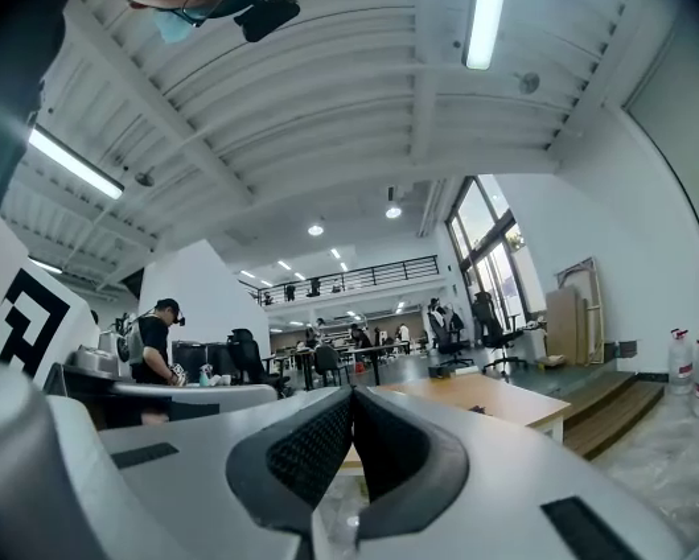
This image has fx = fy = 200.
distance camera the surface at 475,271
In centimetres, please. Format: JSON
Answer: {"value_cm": 503.9}
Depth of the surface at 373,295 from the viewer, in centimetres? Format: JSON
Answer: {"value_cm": 617.2}
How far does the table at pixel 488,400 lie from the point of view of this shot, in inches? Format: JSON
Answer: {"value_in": 26.3}
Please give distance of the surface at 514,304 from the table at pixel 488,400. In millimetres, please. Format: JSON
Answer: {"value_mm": 4061}
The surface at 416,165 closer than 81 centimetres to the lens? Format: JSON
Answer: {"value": false}
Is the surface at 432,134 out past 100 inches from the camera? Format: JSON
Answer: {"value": false}
